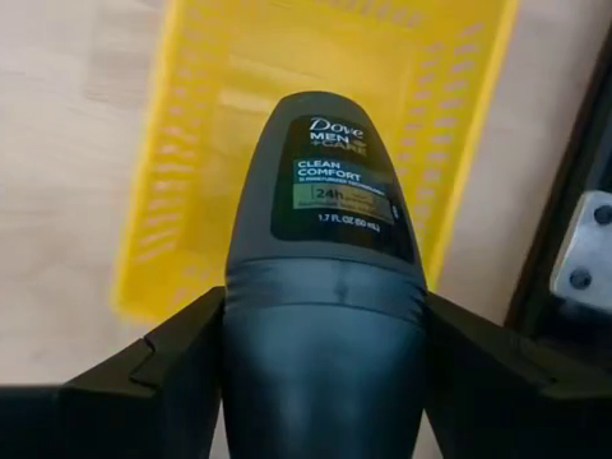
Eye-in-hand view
is the camera less than 30 cm away from the spot at (548, 189)
(A) Yes
(B) No
Answer: A
Tell me which of the spot at (323, 394) and the spot at (562, 226) is more distant from the lens.
(A) the spot at (323, 394)
(B) the spot at (562, 226)
Answer: B
I need the actual distance from the spot at (214, 245) to the spot at (227, 408), not the on-screen one.
(A) 24.3 cm
(B) 17.1 cm
(C) 8.5 cm
(D) 12.1 cm
Answer: D
